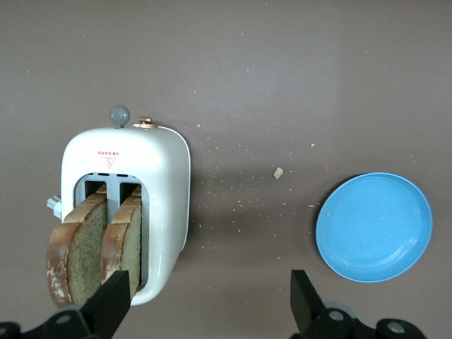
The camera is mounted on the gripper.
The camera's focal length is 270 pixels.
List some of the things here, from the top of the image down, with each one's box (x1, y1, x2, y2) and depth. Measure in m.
1. white toaster: [47, 105, 191, 305]; 0.314 m
2. blue plate: [316, 172, 433, 282]; 0.484 m
3. bread slice: [47, 188, 107, 307]; 0.264 m
4. bread slice: [101, 188, 141, 299]; 0.258 m

